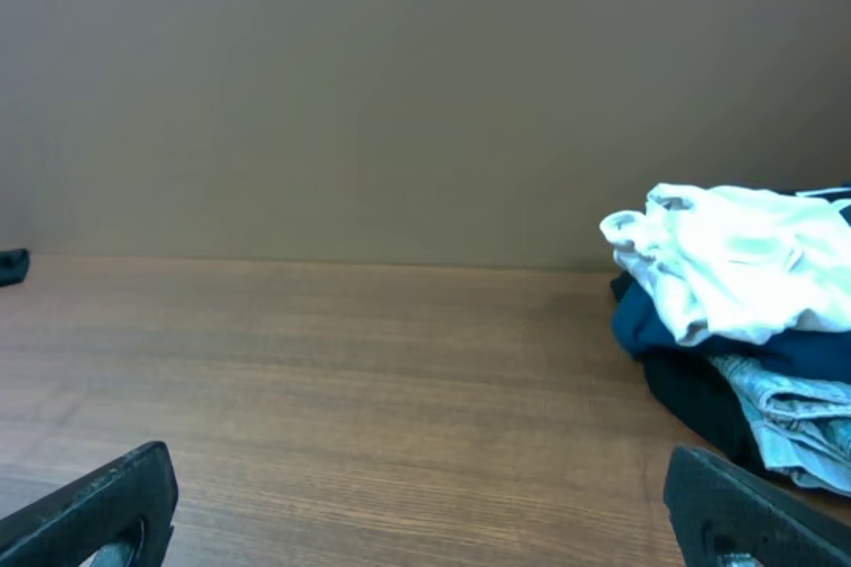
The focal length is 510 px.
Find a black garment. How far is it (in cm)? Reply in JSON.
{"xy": [691, 386], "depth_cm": 36.8}
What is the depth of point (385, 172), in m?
0.600
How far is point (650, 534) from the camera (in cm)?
28.9
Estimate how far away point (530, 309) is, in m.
0.531
